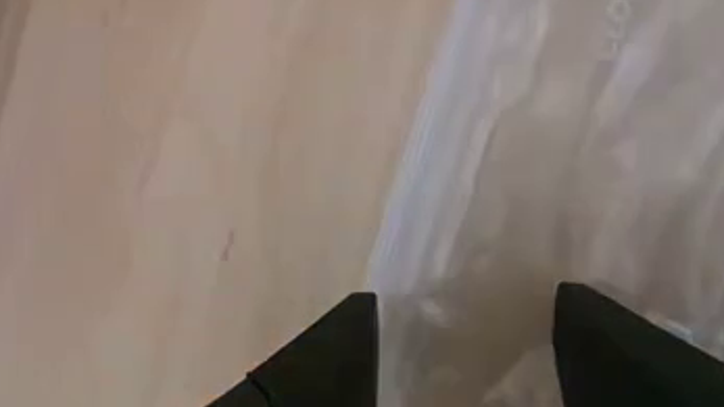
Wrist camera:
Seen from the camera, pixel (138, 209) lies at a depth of 13.5 cm.
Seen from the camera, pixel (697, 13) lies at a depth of 10.9 cm.
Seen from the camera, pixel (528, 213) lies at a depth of 11.4 cm.
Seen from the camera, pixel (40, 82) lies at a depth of 14.3 cm.
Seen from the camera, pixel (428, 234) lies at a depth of 11.9 cm.
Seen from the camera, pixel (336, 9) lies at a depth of 12.6 cm.
